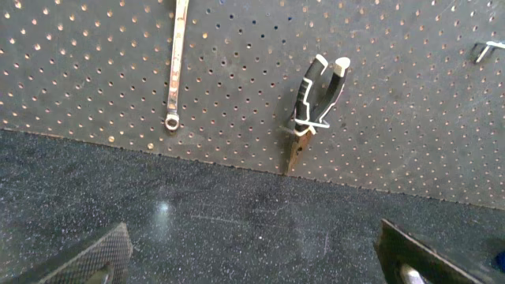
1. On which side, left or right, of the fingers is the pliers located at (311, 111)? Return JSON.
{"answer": "right"}
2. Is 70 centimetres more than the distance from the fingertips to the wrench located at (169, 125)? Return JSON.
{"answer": true}
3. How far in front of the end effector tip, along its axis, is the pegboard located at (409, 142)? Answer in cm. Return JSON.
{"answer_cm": 28.2}
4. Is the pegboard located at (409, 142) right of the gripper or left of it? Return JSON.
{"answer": "right"}
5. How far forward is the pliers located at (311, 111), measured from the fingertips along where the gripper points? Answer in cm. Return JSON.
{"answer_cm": 25.1}
